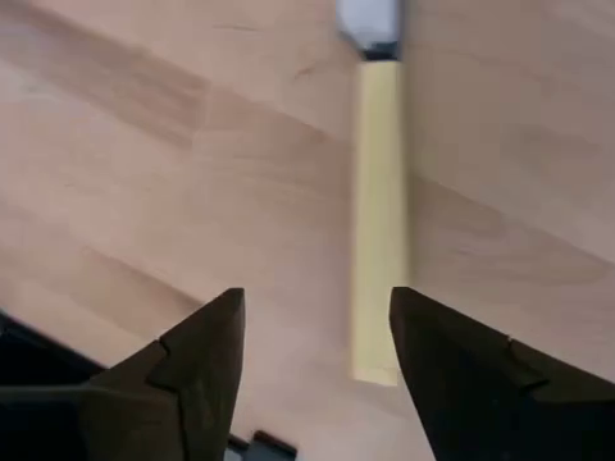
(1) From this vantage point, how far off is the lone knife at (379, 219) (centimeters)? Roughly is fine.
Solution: 13 cm
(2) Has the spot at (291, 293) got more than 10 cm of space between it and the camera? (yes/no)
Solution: Yes
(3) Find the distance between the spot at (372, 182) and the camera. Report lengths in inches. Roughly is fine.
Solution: 5 in
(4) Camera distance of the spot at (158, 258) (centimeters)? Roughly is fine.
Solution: 17 cm
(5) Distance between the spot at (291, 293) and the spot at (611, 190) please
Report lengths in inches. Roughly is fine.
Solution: 4 in
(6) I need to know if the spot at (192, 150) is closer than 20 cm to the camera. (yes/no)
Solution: Yes
